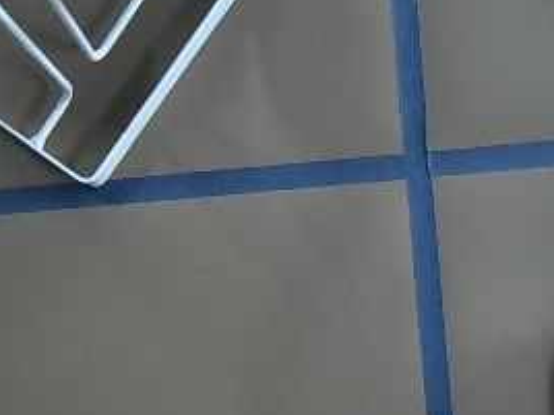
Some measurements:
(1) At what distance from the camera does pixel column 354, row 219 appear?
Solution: 0.37 m
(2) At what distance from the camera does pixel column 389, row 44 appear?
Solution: 0.37 m
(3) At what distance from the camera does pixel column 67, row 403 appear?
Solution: 0.36 m
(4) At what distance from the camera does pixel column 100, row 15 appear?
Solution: 0.37 m
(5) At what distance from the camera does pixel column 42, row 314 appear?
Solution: 0.37 m
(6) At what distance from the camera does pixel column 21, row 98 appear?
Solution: 0.37 m
